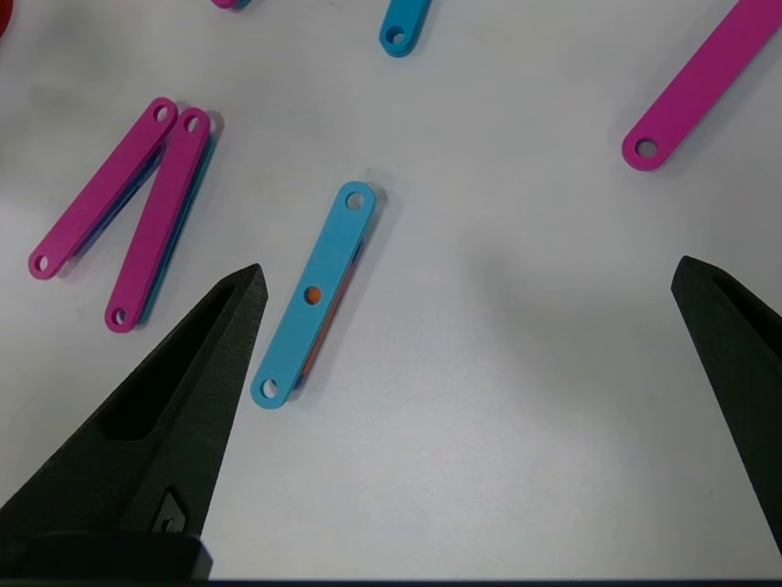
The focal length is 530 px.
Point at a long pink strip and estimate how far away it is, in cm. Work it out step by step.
Location: (86, 213)
Endpoints: (35, 277), (173, 104)
Size in the image = sqrt((173 - 35)^2 + (277 - 104)^2) = 221 px
Real size ≈ 12.8 cm
Distance from the camera = focal length * real size / size in the image = 530 * 12.8 / 221 = 30.7 cm
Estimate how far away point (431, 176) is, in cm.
26.1
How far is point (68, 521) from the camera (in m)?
0.067
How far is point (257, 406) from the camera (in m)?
0.271
